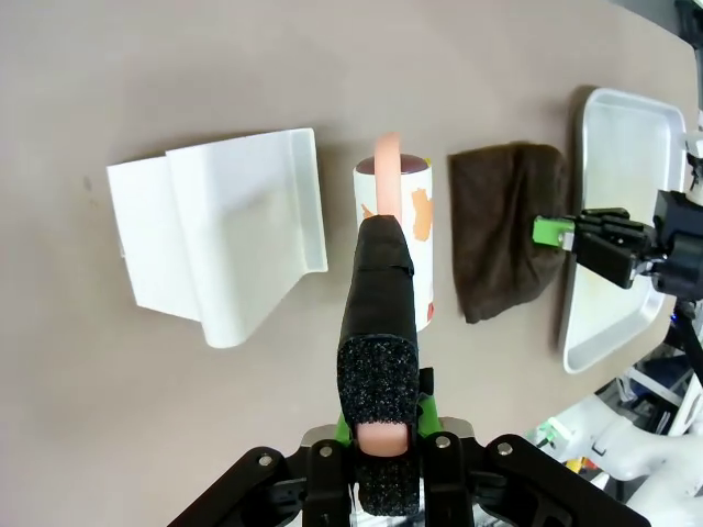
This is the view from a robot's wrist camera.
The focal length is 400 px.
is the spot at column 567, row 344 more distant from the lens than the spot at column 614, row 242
yes

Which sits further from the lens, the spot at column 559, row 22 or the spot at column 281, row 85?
the spot at column 559, row 22

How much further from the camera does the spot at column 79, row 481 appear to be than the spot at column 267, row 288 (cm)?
approximately 4.5 centimeters

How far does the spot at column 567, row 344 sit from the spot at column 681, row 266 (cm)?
approximately 20.5 centimeters

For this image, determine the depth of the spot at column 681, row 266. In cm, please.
approximately 25.2 centimeters

